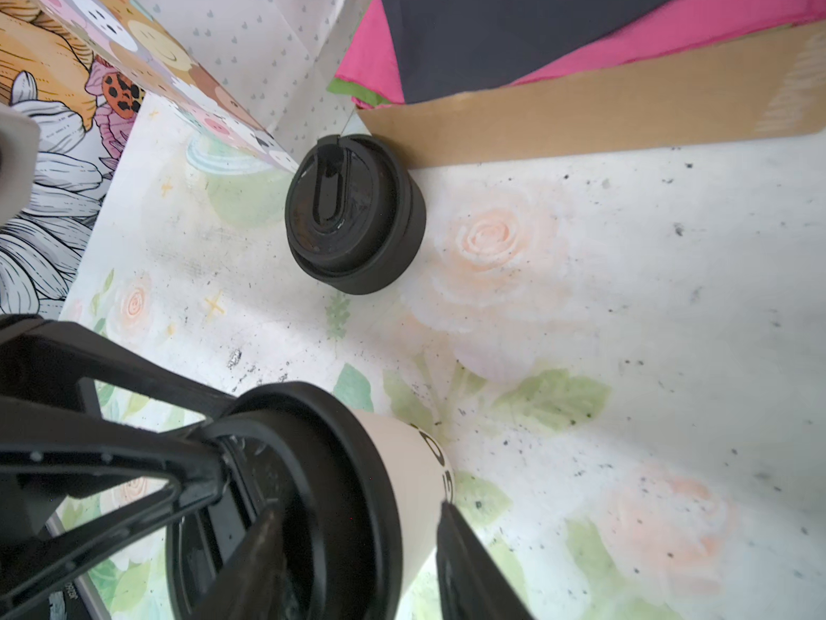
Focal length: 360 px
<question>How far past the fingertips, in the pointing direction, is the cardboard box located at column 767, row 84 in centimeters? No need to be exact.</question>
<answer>9 centimeters</answer>
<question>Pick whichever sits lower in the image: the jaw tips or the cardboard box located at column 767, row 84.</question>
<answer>The jaw tips</answer>
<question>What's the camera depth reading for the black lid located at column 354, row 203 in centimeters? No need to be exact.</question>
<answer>20 centimeters</answer>
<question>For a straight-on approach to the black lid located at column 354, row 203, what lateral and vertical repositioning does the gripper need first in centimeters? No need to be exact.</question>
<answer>Left: 1 centimeter and up: 5 centimeters</answer>
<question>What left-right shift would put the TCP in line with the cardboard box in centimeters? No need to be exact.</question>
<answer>Right: 15 centimeters</answer>
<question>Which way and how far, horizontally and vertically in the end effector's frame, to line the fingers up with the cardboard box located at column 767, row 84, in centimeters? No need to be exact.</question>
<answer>Right: 15 centimeters / up: 10 centimeters</answer>
